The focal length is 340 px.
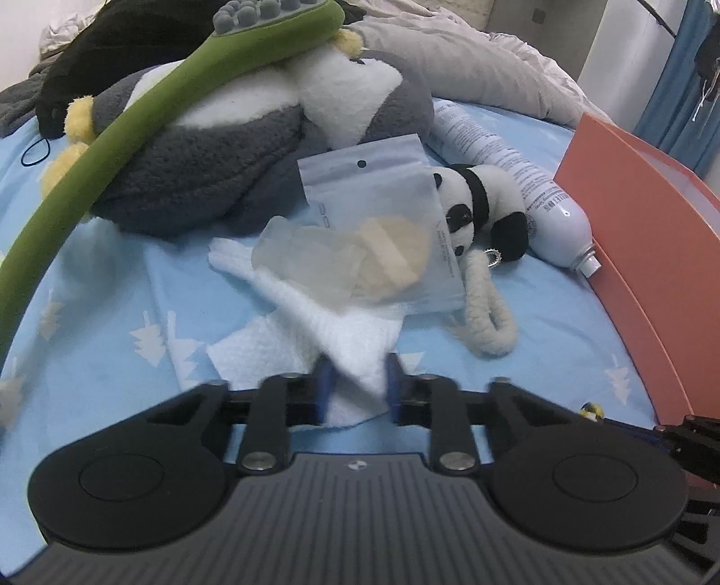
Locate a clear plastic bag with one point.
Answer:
(378,225)

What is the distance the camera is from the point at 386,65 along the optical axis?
9.34 inches

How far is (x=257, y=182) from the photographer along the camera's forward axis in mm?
202

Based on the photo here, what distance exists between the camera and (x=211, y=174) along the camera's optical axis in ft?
0.574

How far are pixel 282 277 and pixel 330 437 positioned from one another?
90 millimetres

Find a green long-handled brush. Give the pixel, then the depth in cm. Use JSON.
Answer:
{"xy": [113, 148], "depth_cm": 13.1}

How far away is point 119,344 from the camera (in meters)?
0.149

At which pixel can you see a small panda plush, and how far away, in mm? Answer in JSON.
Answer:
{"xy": [482, 211], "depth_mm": 227}

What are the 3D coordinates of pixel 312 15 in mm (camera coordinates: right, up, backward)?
(-34, 188, -180)

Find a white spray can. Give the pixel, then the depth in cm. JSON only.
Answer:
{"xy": [531, 198], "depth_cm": 24.7}

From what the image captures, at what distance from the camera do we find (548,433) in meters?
0.063

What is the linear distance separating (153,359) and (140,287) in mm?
50

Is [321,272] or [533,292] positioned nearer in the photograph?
[321,272]

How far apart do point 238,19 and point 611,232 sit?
330 millimetres

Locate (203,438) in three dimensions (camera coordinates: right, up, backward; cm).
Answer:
(-3.6, -3.5, -6.5)

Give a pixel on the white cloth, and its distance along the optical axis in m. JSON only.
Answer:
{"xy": [288, 342], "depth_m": 0.162}

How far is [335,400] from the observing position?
14.8 centimetres

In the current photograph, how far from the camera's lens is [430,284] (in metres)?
0.192

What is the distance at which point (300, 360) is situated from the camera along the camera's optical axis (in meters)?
0.156

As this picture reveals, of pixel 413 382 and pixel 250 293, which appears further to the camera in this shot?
pixel 250 293

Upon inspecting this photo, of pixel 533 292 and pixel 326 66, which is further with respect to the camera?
pixel 533 292

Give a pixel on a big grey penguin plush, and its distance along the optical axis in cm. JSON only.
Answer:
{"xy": [216, 148], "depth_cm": 17.2}

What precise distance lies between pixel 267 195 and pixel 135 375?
13.5cm
